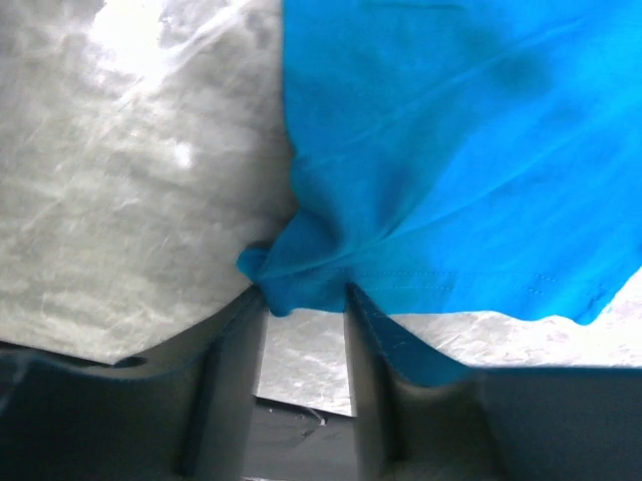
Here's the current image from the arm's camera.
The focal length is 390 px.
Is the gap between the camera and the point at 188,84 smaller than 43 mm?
no
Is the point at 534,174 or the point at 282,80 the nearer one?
the point at 282,80
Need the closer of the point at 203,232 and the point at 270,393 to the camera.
the point at 203,232
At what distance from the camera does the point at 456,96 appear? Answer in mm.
~111 mm
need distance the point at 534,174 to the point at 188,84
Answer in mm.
~114 mm
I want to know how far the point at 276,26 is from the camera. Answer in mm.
~98 mm
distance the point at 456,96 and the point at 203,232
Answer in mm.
~89 mm
